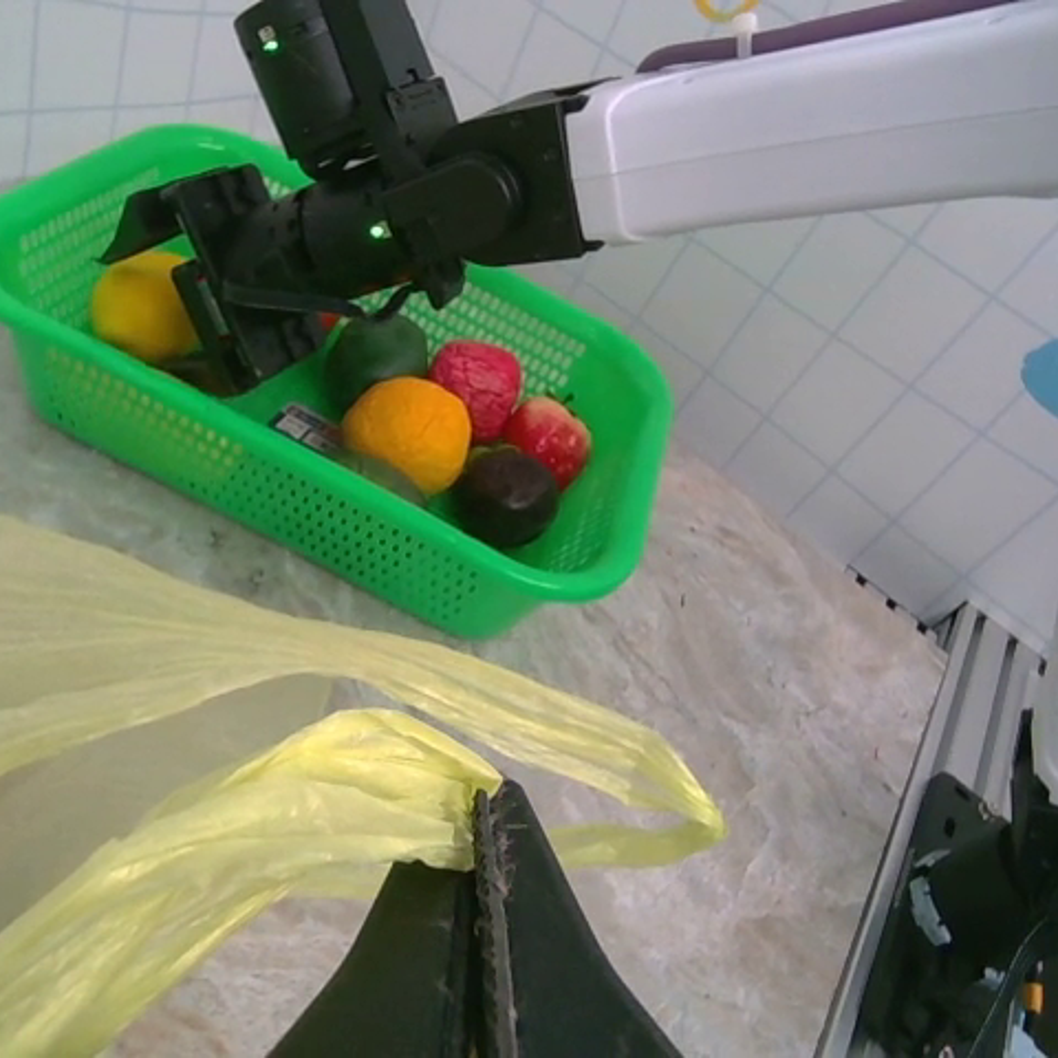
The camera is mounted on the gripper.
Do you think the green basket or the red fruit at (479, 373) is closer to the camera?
the green basket

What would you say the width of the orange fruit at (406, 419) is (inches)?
2.8in

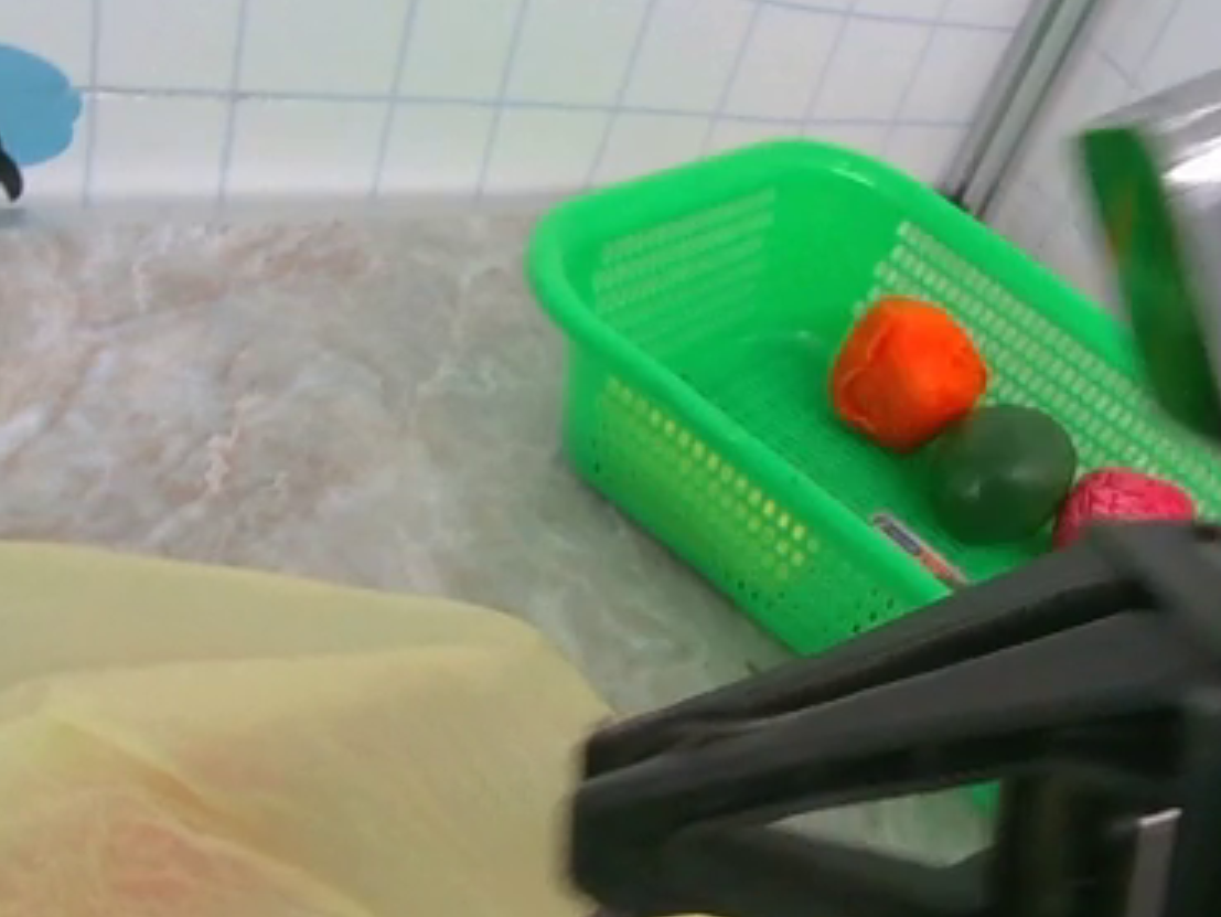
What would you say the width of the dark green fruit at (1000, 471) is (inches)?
2.7in

